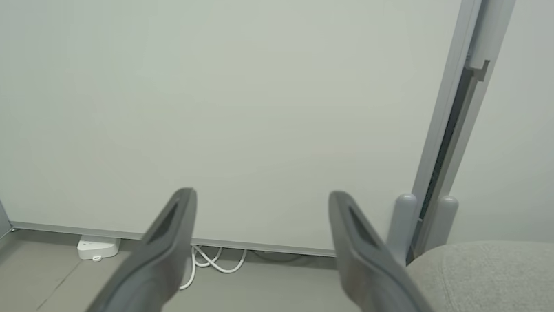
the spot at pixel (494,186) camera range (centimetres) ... 65.0
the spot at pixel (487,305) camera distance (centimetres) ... 30.3
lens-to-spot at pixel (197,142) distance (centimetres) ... 65.7
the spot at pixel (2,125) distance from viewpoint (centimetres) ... 67.4
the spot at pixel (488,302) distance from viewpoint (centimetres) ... 30.5
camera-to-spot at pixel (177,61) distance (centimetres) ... 59.1
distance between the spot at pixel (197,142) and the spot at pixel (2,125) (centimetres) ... 41.8
